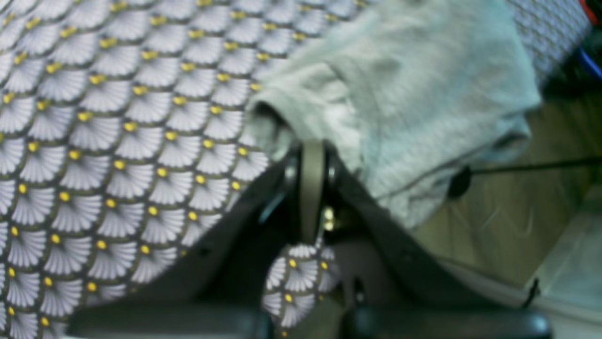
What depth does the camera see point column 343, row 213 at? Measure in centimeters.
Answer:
9 cm
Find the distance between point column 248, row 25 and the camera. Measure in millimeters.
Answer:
213 mm
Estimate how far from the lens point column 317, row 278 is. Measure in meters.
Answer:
0.21 m
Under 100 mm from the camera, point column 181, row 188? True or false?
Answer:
False
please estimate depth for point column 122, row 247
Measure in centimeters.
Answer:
17 cm
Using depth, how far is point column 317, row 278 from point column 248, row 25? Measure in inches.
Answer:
9 in
